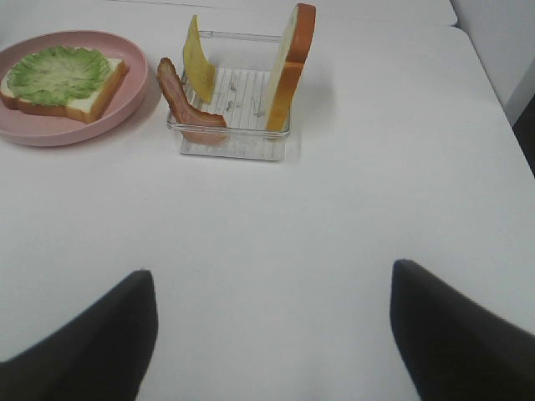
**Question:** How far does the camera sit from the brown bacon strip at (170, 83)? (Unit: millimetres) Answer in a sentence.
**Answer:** The camera sees the brown bacon strip at (170, 83) at a depth of 442 mm.

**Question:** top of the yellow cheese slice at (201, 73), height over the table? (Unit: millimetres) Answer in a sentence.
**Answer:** The top of the yellow cheese slice at (201, 73) is 64 mm above the table.

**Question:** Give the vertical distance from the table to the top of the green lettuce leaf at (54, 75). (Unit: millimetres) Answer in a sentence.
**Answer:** The top of the green lettuce leaf at (54, 75) is 30 mm above the table.

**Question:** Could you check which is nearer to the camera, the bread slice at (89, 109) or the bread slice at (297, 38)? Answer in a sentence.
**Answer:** Looking at the bread slice at (89, 109) and the bread slice at (297, 38), what sits nearer the lens is the bread slice at (297, 38).

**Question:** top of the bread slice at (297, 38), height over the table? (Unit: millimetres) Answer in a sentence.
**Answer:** Measured up from the table, the highest point of the bread slice at (297, 38) is at 132 mm.

